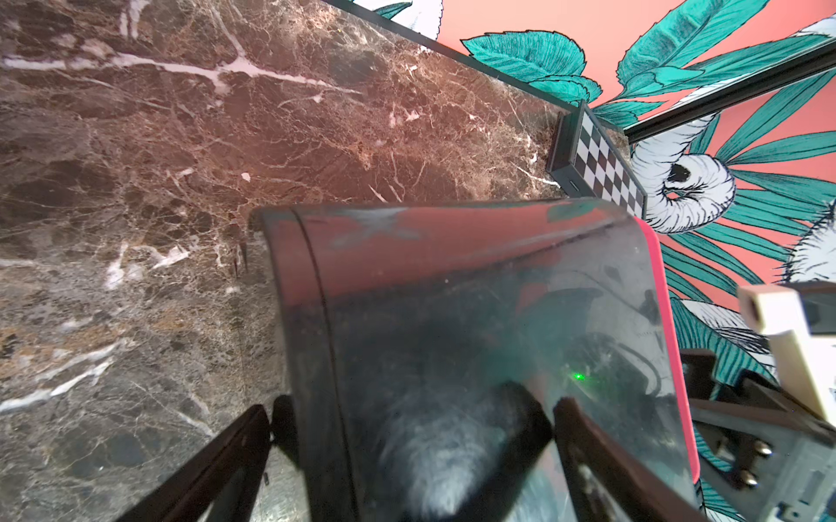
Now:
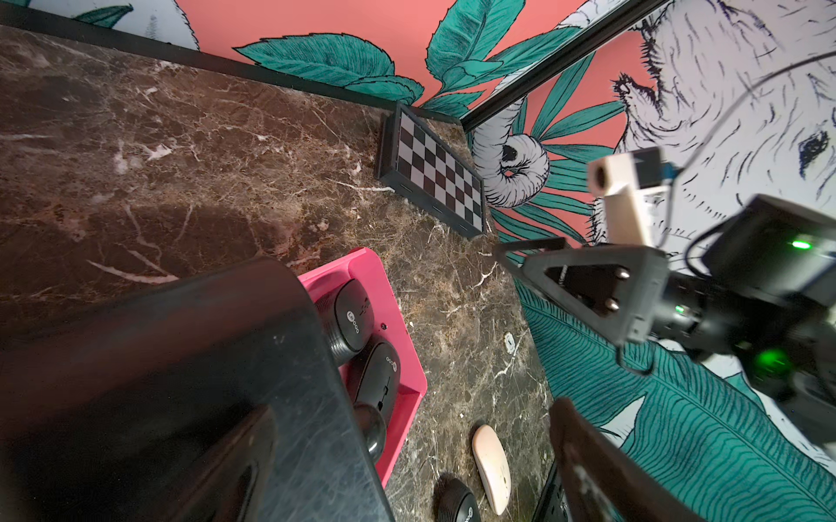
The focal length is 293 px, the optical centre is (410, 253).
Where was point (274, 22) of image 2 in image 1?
[504, 18]
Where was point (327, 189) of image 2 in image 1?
[509, 172]
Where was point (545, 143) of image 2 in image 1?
[734, 168]
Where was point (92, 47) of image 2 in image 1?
[387, 32]
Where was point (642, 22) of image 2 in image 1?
out of view
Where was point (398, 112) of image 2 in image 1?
[581, 111]
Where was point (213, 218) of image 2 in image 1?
[435, 175]
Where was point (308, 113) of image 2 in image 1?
[505, 101]
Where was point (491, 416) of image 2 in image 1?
hidden
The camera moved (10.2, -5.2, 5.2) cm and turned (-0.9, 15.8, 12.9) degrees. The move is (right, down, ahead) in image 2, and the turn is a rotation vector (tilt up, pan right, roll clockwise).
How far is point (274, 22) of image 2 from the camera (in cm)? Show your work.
In image 1: (504, 18)
Lens distortion: small, but non-square pixels can throw off triangulation
Depth by eye ~ 33.0 cm
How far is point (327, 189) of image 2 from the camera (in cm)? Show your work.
In image 1: (509, 172)
Lens distortion: small
Corrected for the turn = (509, 172) rotated by (0.9, -15.8, -12.9) degrees = (406, 160)
Parallax in x = 406 - 327 = 79 px
Pixels from centre = 406 - 410 = -4 px
Depth = (focal length * move right - pixels from centre * move ahead) / parallax = (293 * 10.2 - (-4) * 5.2) / 79 = (2988.6 - (-20.8)) / 79 = 3009.4 / 79 = 38.1 cm
